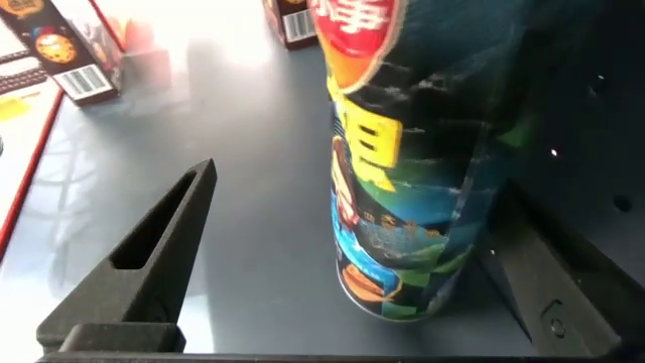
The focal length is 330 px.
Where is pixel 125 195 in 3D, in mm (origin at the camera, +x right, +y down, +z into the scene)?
(-132, 9, 220)

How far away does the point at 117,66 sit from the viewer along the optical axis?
330 mm

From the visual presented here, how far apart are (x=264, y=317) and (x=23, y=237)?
16.8cm

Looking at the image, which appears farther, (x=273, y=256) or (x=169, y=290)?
(x=273, y=256)

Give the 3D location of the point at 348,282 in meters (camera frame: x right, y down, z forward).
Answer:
(0.012, 0.046, 0.149)

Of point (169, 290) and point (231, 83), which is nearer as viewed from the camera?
point (169, 290)

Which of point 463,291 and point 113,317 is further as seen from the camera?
point 463,291

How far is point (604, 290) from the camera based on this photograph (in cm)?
7.0

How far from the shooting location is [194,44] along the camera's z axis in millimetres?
347

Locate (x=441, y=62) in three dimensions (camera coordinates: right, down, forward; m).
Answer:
(0.023, -0.023, 0.062)

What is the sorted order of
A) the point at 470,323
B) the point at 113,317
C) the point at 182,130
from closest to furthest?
the point at 113,317, the point at 470,323, the point at 182,130

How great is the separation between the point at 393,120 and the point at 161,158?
0.697 ft

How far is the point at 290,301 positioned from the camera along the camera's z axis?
0.168m

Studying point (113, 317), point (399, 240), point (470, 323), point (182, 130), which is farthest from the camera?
point (182, 130)

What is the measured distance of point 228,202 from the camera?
0.212 meters

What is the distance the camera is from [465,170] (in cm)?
7.7

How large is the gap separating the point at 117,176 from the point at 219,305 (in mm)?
129

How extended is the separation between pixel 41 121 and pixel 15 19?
7.9cm

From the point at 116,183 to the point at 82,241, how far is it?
0.150 ft

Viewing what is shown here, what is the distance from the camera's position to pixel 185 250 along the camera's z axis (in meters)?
0.094

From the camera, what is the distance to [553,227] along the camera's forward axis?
0.287 feet

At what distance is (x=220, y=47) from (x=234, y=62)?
3.6cm

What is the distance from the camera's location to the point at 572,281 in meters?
0.072
